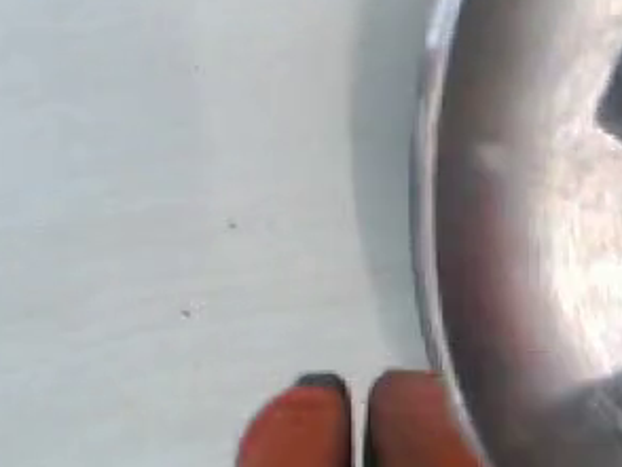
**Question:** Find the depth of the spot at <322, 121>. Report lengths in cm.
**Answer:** 16.0

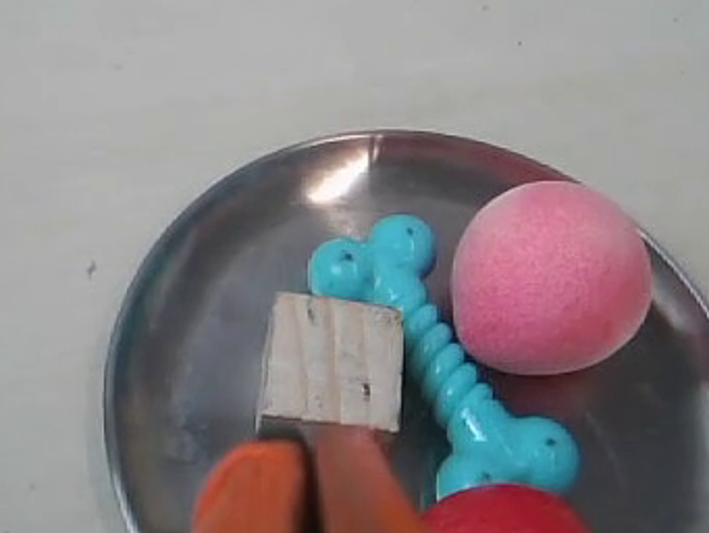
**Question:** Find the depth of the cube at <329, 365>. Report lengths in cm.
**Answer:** 37.3

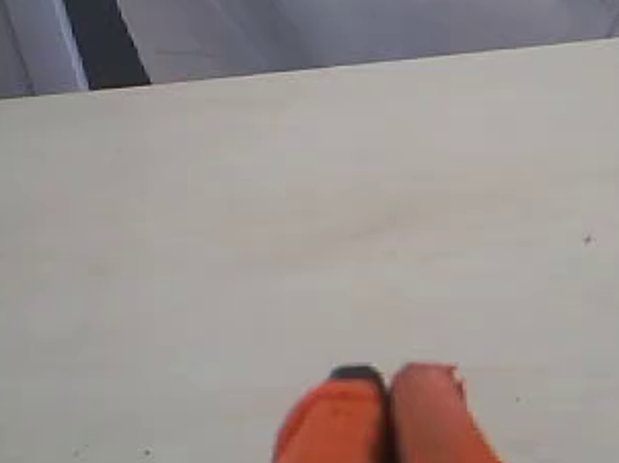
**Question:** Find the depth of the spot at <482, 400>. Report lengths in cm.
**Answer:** 39.4

